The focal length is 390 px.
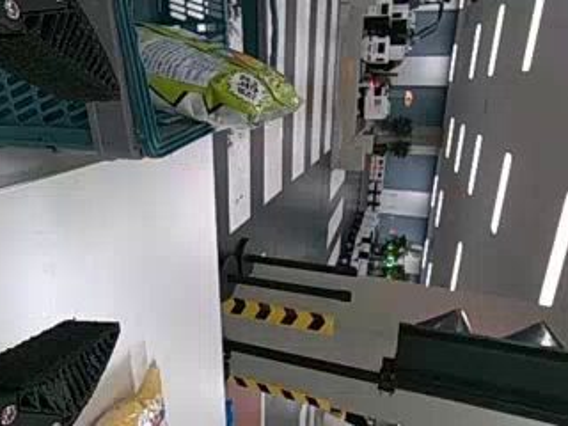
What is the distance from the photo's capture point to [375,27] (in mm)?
8433

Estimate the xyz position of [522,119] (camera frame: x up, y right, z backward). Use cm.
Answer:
(130.2, 331.8, -550.9)

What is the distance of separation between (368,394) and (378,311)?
56.2cm

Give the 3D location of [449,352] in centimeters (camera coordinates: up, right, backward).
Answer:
(-60.3, 71.4, -169.6)

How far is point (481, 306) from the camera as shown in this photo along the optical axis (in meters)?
2.893

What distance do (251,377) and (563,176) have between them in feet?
11.888

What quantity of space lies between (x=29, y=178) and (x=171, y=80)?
0.148 meters

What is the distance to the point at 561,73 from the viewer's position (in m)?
4.345

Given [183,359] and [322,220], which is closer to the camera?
[183,359]

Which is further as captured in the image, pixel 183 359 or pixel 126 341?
pixel 183 359

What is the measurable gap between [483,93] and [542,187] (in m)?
4.496

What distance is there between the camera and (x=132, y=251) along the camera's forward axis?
0.513 metres

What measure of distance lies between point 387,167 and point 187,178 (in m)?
14.739

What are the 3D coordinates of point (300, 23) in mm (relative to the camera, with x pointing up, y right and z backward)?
(1933, 168, -3923)

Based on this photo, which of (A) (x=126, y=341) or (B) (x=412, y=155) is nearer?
(A) (x=126, y=341)

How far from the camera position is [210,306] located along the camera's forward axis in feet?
2.537

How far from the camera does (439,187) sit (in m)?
13.192

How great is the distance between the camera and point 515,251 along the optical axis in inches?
201.54

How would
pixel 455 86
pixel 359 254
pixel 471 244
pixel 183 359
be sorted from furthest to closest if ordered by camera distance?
pixel 455 86 → pixel 359 254 → pixel 471 244 → pixel 183 359

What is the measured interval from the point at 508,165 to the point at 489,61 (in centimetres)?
337.6

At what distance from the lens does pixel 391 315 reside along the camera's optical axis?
273.9 centimetres

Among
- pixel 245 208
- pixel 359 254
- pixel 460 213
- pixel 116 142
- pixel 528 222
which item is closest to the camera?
pixel 116 142

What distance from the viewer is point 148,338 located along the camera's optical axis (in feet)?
1.874
